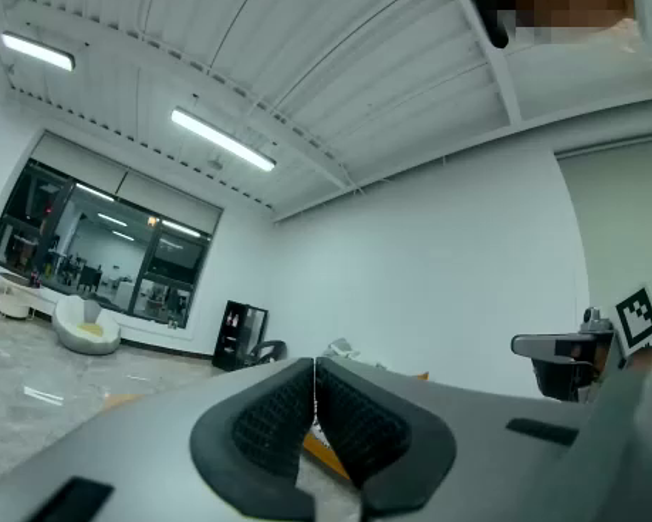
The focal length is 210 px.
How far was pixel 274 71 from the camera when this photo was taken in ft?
4.501

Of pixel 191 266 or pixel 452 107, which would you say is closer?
pixel 452 107

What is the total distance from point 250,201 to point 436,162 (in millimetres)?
3039

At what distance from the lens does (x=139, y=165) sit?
243.0 cm

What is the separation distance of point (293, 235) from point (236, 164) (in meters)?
1.411

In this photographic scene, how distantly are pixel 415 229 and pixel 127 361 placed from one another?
11.375ft

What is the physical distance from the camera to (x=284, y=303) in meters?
3.038

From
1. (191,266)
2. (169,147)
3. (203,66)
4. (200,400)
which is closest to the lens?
(200,400)

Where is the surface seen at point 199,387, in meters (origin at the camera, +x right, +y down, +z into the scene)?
(-0.052, 0.054, 0.075)

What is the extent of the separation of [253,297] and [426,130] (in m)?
3.464

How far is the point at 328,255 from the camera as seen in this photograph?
2.686m

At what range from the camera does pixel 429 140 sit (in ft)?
6.062

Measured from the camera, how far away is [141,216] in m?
2.661

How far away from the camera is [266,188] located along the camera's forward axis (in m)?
3.240

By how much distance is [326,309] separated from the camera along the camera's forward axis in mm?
2418

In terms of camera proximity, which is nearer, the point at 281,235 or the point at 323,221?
the point at 323,221

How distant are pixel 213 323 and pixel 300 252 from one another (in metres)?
1.834

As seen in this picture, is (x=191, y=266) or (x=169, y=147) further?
(x=191, y=266)

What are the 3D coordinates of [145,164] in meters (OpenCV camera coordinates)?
(-2.786, -1.487, 2.482)

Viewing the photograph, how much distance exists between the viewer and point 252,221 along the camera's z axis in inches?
146.54

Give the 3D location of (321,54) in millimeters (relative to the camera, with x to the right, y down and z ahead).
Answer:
(-4, -1534, 1204)

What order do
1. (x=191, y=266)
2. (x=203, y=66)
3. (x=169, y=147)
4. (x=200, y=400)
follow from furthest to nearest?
(x=191, y=266) > (x=169, y=147) > (x=203, y=66) > (x=200, y=400)

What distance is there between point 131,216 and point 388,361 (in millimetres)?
3974
